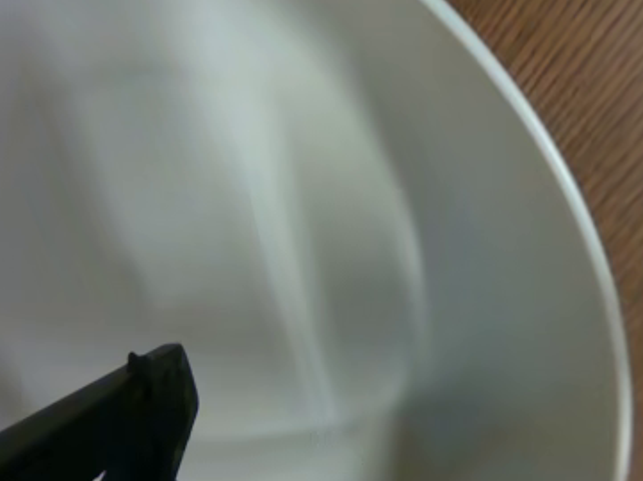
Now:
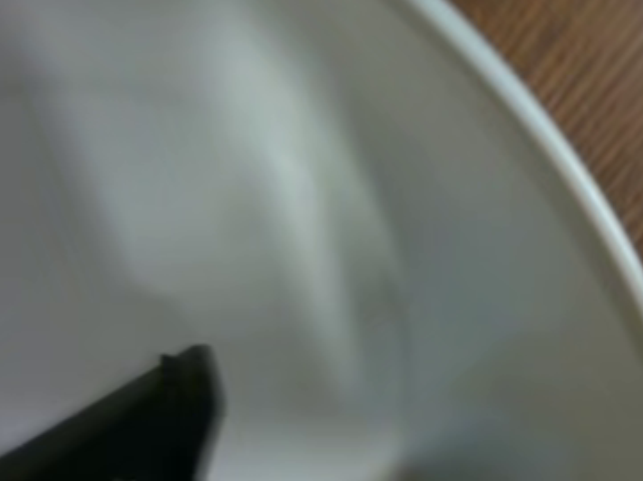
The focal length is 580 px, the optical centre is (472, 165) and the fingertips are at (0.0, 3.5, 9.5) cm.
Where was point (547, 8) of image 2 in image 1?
[522, 12]
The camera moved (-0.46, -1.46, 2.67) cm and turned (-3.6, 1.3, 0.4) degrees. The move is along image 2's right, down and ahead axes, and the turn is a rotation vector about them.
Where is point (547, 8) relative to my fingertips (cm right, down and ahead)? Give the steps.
Match in image 1: (522, 12)
Lens distortion: small
Without the rotation = (522, 12) rotated by (3.6, -1.3, -0.4) degrees = (508, -28)
Parallax in x = 508 - 547 = -39 px
Pixels from centre = 508 - 472 = 36 px
Depth = (focal length × move right - pixels from centre × move ahead) / parallax = (580 × (-0.46) - 36 × 2.67) / (-39) = (-266.8 - 96.12) / (-39) = -362.92 / (-39) = 9.3 cm
Right of the camera = (x - centre x) × depth / focal length = (547 - 472) × 9.3 / 580 = 1.2 cm
Down from the camera = (y - centre y) × depth / focal length = (8 - 165) × 9.3 / 580 = -2.5 cm
From the fingertips = (right, down, depth) - fingertips = (1.2, -2.5, 9.3) - (0.0, 3.5, 9.5) = (1.2, -6.0, -0.2) cm
Between the fingers? no
